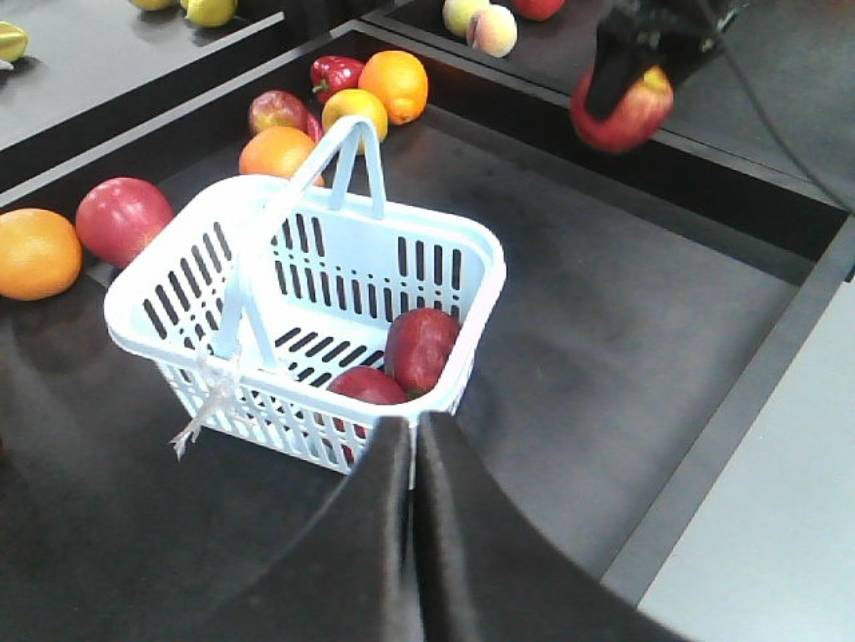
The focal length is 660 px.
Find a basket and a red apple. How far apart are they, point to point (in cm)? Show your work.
Basket: at (274, 284), depth ≈ 65.0 cm
Red apple: at (123, 213), depth ≈ 67.1 cm
Offset in the image plane ≈ 17.2 cm
Depth offset = 67.1 - 65.0 = 2.1 cm
Total distance = √(offset in the image plane² + depth offset²) = √(17.2² + 2.1²) = 17.3 cm
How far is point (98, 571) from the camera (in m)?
0.499
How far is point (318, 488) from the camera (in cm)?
53.8
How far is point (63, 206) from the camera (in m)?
0.749
